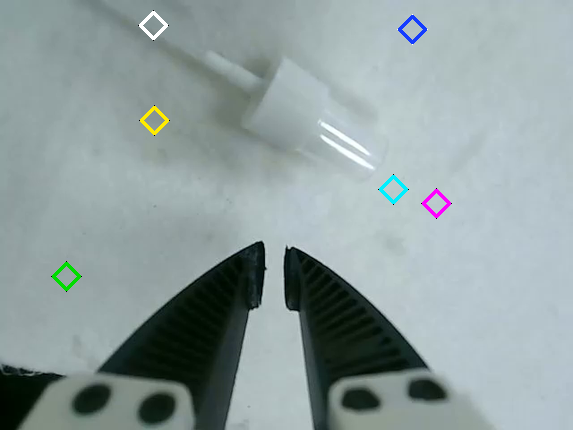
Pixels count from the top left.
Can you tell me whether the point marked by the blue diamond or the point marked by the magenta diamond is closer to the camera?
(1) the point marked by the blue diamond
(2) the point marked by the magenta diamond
1
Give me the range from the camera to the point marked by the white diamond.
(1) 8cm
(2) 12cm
2
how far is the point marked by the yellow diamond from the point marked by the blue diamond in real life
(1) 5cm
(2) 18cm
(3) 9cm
3
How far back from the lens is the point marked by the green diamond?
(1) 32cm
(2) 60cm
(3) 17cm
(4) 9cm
3
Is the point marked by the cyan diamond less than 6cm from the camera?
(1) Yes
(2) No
2
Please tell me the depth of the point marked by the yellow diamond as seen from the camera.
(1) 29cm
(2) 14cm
2
